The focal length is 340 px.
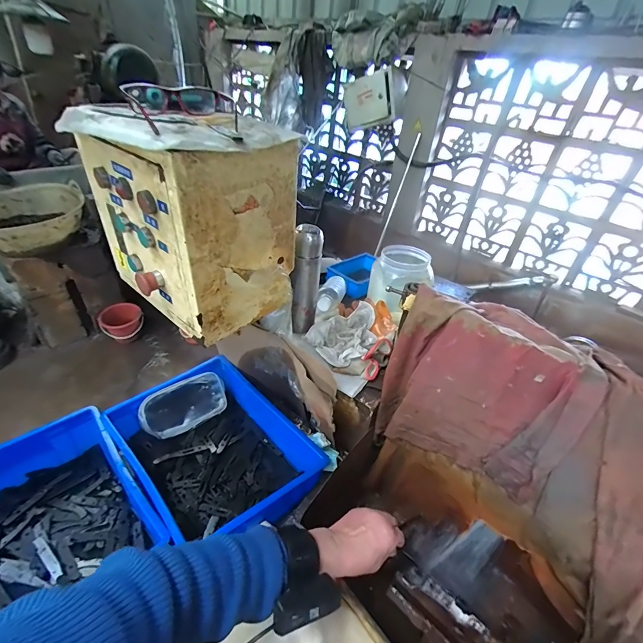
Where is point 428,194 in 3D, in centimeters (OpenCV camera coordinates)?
(75.4, -89.2, 242.9)

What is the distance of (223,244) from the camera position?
0.488 metres

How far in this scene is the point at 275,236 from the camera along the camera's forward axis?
0.555 m

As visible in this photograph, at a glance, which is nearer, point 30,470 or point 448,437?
point 448,437

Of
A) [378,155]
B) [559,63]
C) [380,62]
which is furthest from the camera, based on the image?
[378,155]

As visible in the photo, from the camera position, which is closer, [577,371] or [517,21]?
[577,371]

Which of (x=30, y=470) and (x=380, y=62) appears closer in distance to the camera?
(x=30, y=470)

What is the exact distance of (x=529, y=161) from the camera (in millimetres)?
2031

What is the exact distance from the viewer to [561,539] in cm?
46.0

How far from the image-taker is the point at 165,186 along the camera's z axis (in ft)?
1.367

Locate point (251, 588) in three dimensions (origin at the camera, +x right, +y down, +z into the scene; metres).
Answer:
(-0.070, 0.268, 0.346)

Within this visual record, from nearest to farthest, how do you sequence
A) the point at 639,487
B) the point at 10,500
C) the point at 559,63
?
the point at 639,487, the point at 10,500, the point at 559,63

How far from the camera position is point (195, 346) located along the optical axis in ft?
6.382

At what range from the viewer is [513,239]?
223.0 centimetres

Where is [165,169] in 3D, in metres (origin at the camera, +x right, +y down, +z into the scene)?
(-0.178, -0.174, 0.394)

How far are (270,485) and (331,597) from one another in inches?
15.55

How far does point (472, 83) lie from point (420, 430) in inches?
90.65

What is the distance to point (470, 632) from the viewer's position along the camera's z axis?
1.487 ft

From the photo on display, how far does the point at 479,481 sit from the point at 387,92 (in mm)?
2527

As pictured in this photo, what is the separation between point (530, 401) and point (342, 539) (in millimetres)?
321

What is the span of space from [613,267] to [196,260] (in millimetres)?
2299

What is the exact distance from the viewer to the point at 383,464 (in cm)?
65.5

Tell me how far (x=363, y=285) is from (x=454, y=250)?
5.831 feet
